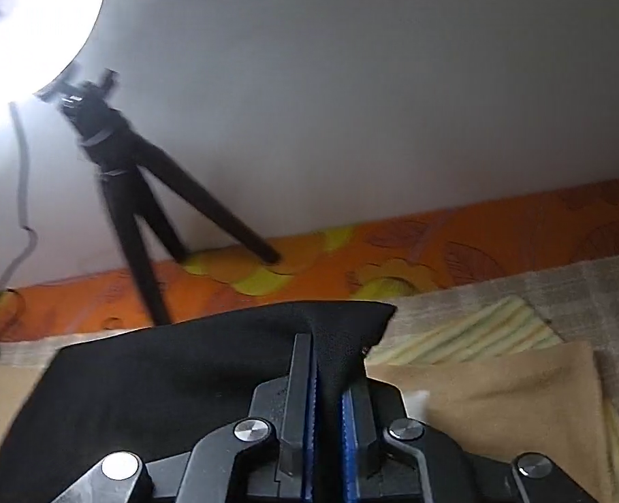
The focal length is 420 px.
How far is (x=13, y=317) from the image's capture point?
0.374 metres

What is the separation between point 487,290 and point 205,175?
217mm

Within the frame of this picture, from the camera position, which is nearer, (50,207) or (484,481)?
(484,481)

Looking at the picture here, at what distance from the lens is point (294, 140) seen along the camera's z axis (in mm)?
274

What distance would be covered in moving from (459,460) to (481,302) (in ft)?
0.701

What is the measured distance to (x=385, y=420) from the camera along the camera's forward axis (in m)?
0.085

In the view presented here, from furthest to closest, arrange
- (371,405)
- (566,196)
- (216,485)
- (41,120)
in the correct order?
(566,196) > (41,120) > (371,405) > (216,485)

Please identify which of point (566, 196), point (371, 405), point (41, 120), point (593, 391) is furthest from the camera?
point (566, 196)

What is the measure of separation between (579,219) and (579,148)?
0.181 ft

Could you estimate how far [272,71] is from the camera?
0.234m

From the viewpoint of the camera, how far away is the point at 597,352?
206mm

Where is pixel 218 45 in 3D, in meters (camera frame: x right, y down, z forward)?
(-0.054, -0.120, 0.221)

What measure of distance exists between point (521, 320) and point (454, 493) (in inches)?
8.40

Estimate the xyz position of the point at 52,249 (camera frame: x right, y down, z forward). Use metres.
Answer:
(-0.241, 0.000, 0.341)

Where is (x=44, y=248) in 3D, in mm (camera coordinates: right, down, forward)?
(-250, -2, 340)

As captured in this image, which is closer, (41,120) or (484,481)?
(484,481)

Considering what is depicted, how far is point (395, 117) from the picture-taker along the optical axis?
258 millimetres

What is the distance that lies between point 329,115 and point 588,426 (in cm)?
24.5

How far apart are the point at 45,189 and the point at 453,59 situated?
312 millimetres

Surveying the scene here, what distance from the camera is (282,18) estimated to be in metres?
0.208

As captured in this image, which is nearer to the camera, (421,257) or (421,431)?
(421,431)

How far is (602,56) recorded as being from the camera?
0.672 ft

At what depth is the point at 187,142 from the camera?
0.902ft
